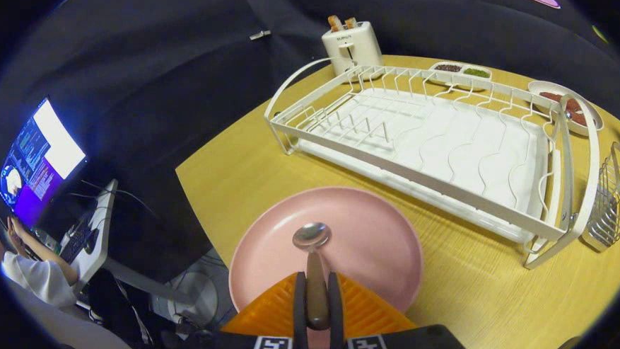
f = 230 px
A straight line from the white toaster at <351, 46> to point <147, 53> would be 78.0 cm long.
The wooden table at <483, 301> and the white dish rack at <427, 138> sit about 25.7 cm from each other.
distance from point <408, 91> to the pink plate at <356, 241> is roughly 37.6 cm
